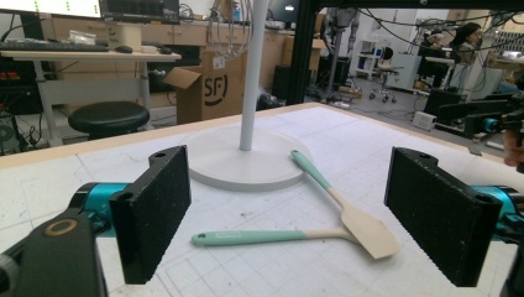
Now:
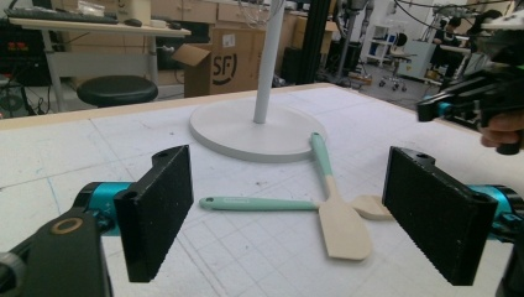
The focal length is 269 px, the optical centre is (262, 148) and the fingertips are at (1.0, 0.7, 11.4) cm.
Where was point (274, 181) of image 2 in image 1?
[259, 211]
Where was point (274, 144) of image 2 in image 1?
[260, 171]
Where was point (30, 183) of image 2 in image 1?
[13, 228]
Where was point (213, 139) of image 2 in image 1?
[199, 170]
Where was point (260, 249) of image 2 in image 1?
[243, 285]
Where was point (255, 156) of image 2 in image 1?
[240, 186]
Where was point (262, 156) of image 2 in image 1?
[247, 186]
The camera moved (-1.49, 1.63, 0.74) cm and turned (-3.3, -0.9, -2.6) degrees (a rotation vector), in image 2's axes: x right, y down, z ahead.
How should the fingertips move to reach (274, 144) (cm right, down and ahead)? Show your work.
Match in image 1: (260, 171)
Lens distortion: small, but the shift is too small to rely on once the turn is undone
Depth ≈ 35.7 cm
Right of the camera = (x - centre x) · depth / focal length = (274 - 262) · 35.7 / 269 = 1.6 cm
Down from the camera = (y - centre y) · depth / focal length = (144 - 148) · 35.7 / 269 = -0.5 cm
Offset = (right, down, depth) - fingertips = (1.6, -0.5, 35.7) - (1.0, 0.7, 11.4) = (0.6, -1.2, 24.3) cm
Between the fingers? no
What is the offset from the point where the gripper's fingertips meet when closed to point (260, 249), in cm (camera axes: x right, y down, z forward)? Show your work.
Match in image 1: (243, 285)
Lens distortion: small
Without the rotation = (243, 285) rotated by (3.3, 0.9, 2.6) degrees = (242, 265)
Shift in x = 242 - 260 = -18 px
Pixels from centre = 242 - 262 = -20 px
Depth = (focal length · move right - pixels from centre · move ahead) / shift = (269 · (-1.49) - (-20) · 0.74) / (-18) = (-400.81 - (-14.8)) / (-18) = -386.01 / (-18) = 21.4 cm
Right of the camera = (x - centre x) · depth / focal length = (260 - 262) · 21.4 / 269 = -0.2 cm
Down from the camera = (y - centre y) · depth / focal length = (249 - 148) · 21.4 / 269 = 8.0 cm
Offset = (right, down, depth) - fingertips = (-0.2, 8.0, 21.4) - (1.0, 0.7, 11.4) = (-1.2, 7.3, 10.0) cm
Between the fingers? no
